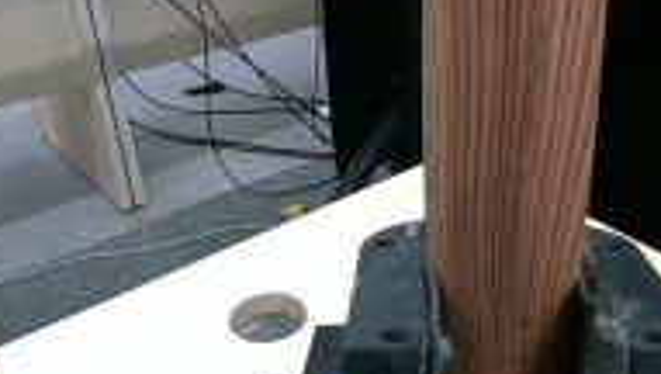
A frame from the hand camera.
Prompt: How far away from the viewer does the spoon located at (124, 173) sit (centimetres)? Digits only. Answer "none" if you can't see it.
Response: none

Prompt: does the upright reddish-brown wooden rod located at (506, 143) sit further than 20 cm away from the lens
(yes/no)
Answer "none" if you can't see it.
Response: no

